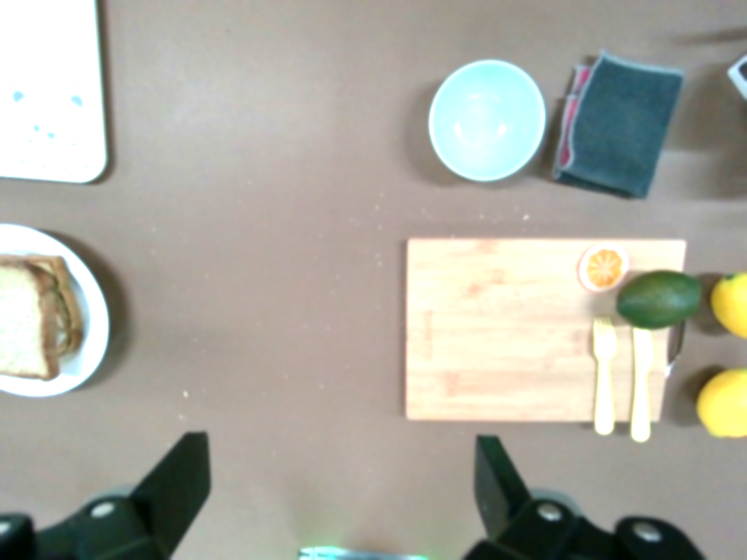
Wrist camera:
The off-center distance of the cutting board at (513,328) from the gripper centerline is 184 mm right.
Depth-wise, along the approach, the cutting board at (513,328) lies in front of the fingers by 391 mm.
